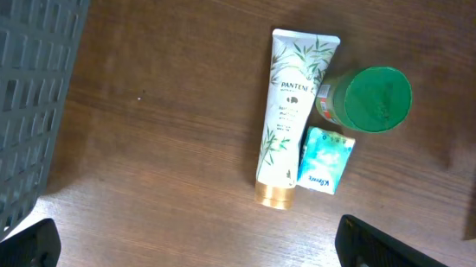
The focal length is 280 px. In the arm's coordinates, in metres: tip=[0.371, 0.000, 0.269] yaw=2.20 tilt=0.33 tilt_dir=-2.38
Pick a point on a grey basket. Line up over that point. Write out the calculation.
Grey basket: pixel (3, 22)
Spot straight below the gripper: (209, 131)
Error right in the picture: about -0.143 m
Error up in the picture: about 0.097 m
Picture right, in the arm's axes = (cos(yaw), sin(yaw)) = (cos(2.20), sin(2.20)) = (-0.589, 0.808)
Picture up, in the arm's axes = (-sin(yaw), cos(yaw)) = (-0.808, -0.589)
Move = error right * picture right + error up * picture up = -0.143 * (-0.589, 0.808) + 0.097 * (-0.808, -0.589) = (0.006, -0.173) m
New position = tip + move = (0.371, 0.000) + (0.006, -0.173) = (0.377, -0.173) m
Length of the move = sqrt(0.006^2 + (-0.173)^2) = 0.173 m
Lined up before the move (within 0.02 m)? 0.173 >= 0.02, so no
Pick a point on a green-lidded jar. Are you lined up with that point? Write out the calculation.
Green-lidded jar: pixel (363, 102)
Spot straight below the gripper: (209, 131)
Error right in the picture: about 0.153 m
Error up in the picture: about 0.042 m
Picture right, in the arm's axes = (cos(yaw), sin(yaw)) = (cos(2.20), sin(2.20)) = (-0.589, 0.808)
Picture up, in the arm's axes = (-sin(yaw), cos(yaw)) = (-0.808, -0.589)
Move = error right * picture right + error up * picture up = 0.153 * (-0.589, 0.808) + 0.042 * (-0.808, -0.589) = (-0.124, 0.099) m
New position = tip + move = (0.371, 0.000) + (-0.124, 0.099) = (0.247, 0.099) m
Length of the move = sqrt((-0.124)^2 + 0.099^2) = 0.159 m
Lined up (within 0.02 m)? 0.159 >= 0.02, so no
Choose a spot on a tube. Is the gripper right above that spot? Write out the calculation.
Tube: pixel (304, 50)
Spot straight below the gripper: (209, 131)
Error right in the picture: about 0.109 m
Error up in the picture: about 0.100 m
Picture right, in the arm's axes = (cos(yaw), sin(yaw)) = (cos(2.20), sin(2.20)) = (-0.589, 0.808)
Picture up, in the arm's axes = (-sin(yaw), cos(yaw)) = (-0.808, -0.589)
Move = error right * picture right + error up * picture up = 0.109 * (-0.589, 0.808) + 0.100 * (-0.808, -0.589) = (-0.145, 0.029) m
New position = tip + move = (0.371, 0.000) + (-0.145, 0.029) = (0.226, 0.029) m
Length of the move = sqrt((-0.145)^2 + 0.029^2) = 0.148 m
Lined up (within 0.02 m)? 0.148 >= 0.02, so no
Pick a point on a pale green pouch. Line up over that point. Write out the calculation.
Pale green pouch: pixel (329, 147)
Spot straight below the gripper: (209, 131)
Error right in the picture: about 0.144 m
Error up in the picture: about -0.012 m
Picture right, in the arm's axes = (cos(yaw), sin(yaw)) = (cos(2.20), sin(2.20)) = (-0.589, 0.808)
Picture up, in the arm's axes = (-sin(yaw), cos(yaw)) = (-0.808, -0.589)
Move = error right * picture right + error up * picture up = 0.144 * (-0.589, 0.808) + (-0.012) * (-0.808, -0.589) = (-0.075, 0.123) m
New position = tip + move = (0.371, 0.000) + (-0.075, 0.123) = (0.296, 0.123) m
Length of the move = sqrt((-0.075)^2 + 0.123^2) = 0.144 m
Lined up before the move (within 0.02 m)? 0.144 >= 0.02, so no
